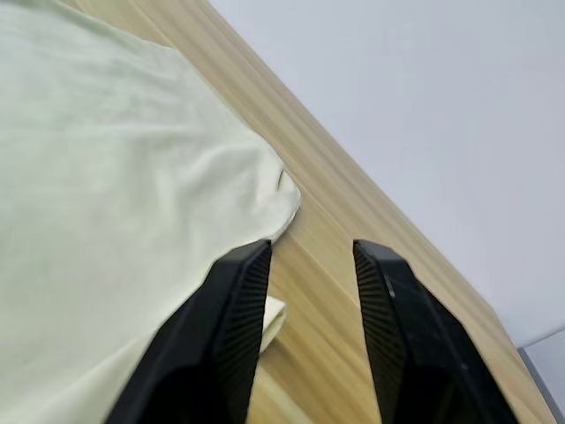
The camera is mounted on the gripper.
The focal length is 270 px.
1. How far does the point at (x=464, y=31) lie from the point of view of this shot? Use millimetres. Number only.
448
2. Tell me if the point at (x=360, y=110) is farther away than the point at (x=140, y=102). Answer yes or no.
Yes.
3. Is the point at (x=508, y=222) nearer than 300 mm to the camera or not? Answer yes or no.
No.
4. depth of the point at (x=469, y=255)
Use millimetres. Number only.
577
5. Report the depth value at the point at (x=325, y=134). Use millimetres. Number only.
578
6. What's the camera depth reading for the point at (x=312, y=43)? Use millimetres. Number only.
541
